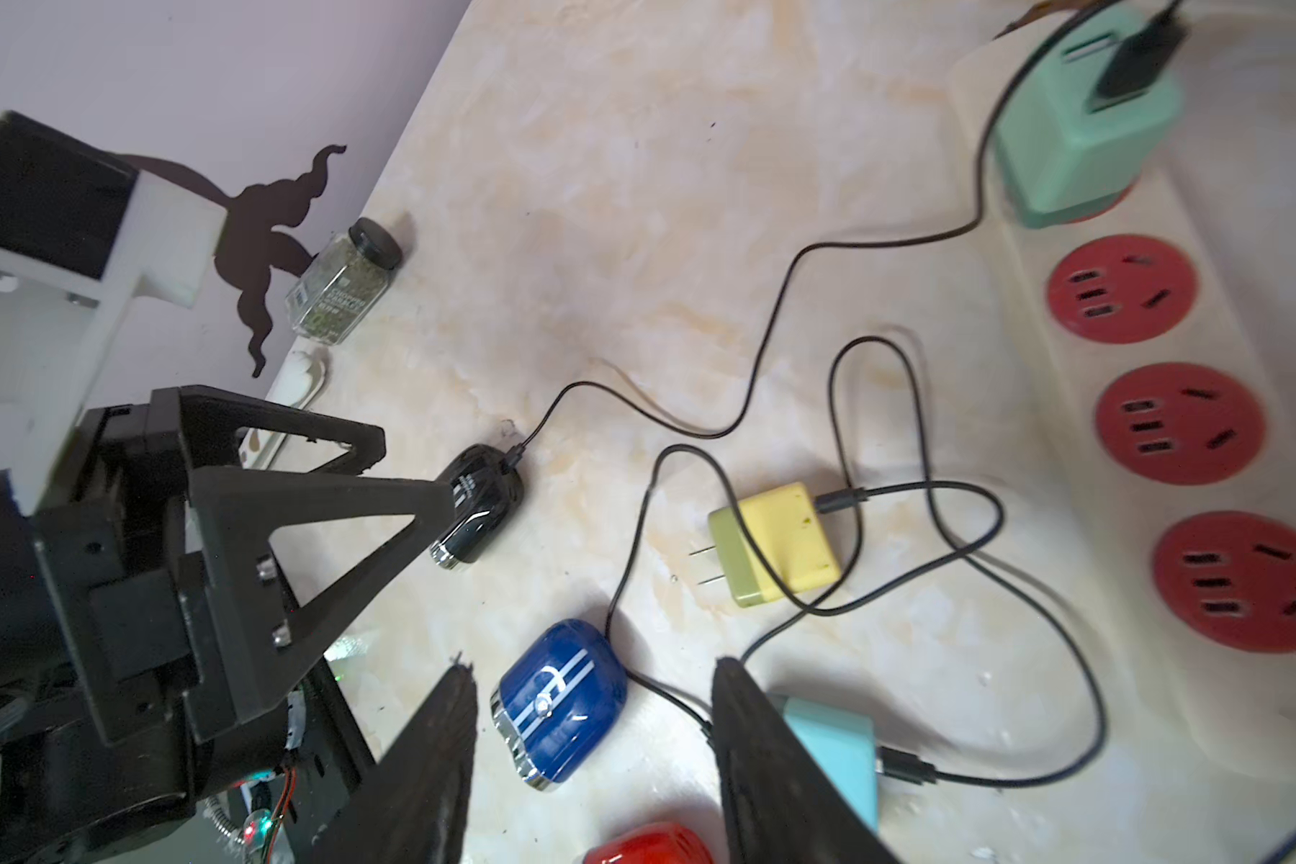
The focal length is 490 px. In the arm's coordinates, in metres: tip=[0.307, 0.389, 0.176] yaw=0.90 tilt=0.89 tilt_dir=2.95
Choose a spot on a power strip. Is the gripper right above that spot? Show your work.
Power strip: pixel (1160, 451)
Where the gripper would land: (766, 626)
Offset right in the image ≈ 0.134 m
Offset up in the image ≈ 0.058 m
Image right, in the arm's axes = (cos(yaw), sin(yaw)) = (cos(0.90), sin(0.90)) = (0.622, 0.783)
Image up, in the arm's axes = (-sin(yaw), cos(yaw)) = (-0.783, 0.622)
Move = offset right * image right + offset up * image up = 0.134 * (0.622, 0.783) + 0.058 * (-0.783, 0.622) = (0.038, 0.141) m
Goal = tip + move = (0.307, 0.389) + (0.038, 0.141) = (0.345, 0.530) m
Distance to move = sqrt(0.038^2 + 0.141^2) = 0.146 m
Lined up (within 0.02 m)? 0.146 >= 0.02, so no
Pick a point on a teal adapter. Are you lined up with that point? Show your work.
Teal adapter: pixel (1073, 142)
Where the gripper would land: (766, 626)
Offset right in the image ≈ 0.117 m
Offset up in the image ≈ 0.135 m
Image right, in the arm's axes = (cos(yaw), sin(yaw)) = (cos(0.90), sin(0.90)) = (0.622, 0.783)
Image up, in the arm's axes = (-sin(yaw), cos(yaw)) = (-0.783, 0.622)
Move = offset right * image right + offset up * image up = 0.117 * (0.622, 0.783) + 0.135 * (-0.783, 0.622) = (-0.033, 0.176) m
Goal = tip + move = (0.307, 0.389) + (-0.033, 0.176) = (0.274, 0.565) m
Distance to move = sqrt((-0.033)^2 + 0.176^2) = 0.179 m
Lined up (within 0.02 m)? 0.179 >= 0.02, so no
